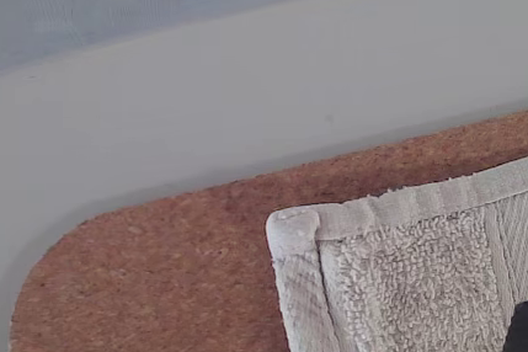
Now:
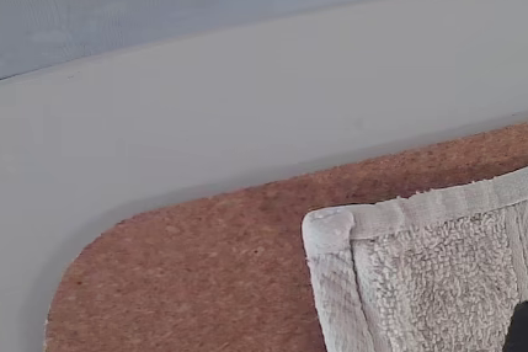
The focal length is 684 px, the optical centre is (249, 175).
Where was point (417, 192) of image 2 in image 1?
[389, 190]
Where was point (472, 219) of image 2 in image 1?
[448, 218]
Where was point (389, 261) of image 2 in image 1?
[357, 263]
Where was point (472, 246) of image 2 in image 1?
[448, 246]
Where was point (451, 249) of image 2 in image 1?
[425, 249]
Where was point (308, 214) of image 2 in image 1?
[271, 215]
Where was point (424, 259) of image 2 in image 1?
[395, 260]
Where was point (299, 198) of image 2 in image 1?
[265, 197]
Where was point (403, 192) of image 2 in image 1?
[374, 190]
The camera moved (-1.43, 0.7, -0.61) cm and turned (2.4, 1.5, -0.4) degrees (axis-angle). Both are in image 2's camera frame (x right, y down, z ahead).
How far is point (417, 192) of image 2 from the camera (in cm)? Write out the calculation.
Same point in image 1: (389, 190)
Lens distortion: small
Without the rotation = (389, 190) rotated by (-2.4, -1.5, 0.4) degrees = (370, 219)
Disparity in x = 370 - 417 = -47 px
Pixels from centre = 370 - 249 = 121 px
Depth = (focal length × move right - pixels from centre × move ahead) / disparity = (684 × (-1.43) - 121 × (-0.61)) / (-47) = (-978.12 - (-73.81)) / (-47) = -904.31 / (-47) = 19.2 cm
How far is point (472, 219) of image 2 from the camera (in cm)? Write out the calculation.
Same point in image 1: (448, 218)
Lens distortion: too large to triangulate
Estimated depth ≈ 18.8 cm
